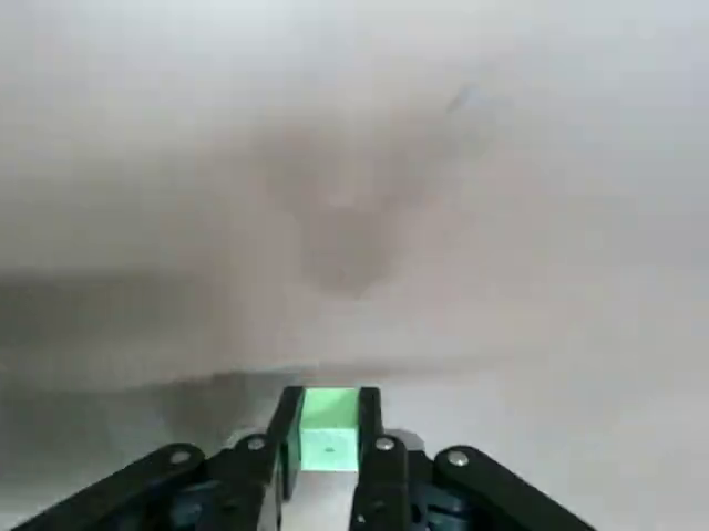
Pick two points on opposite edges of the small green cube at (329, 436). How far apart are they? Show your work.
Actual span ~ 2.6 cm
Edge pixels: (329, 388), (329, 471)
Span in pixels = 471 - 388 = 83 px
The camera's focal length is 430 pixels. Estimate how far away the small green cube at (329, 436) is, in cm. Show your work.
Depth = focal length * actual span / span in pixels = 430 * 2.6 / 83 = 13.5 cm
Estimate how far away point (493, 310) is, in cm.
18.6
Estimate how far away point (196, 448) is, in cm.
10.8
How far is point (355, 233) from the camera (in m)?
0.173
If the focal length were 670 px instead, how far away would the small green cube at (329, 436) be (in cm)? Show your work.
Depth = focal length * actual span / span in pixels = 670 * 2.6 / 83 = 21.0 cm
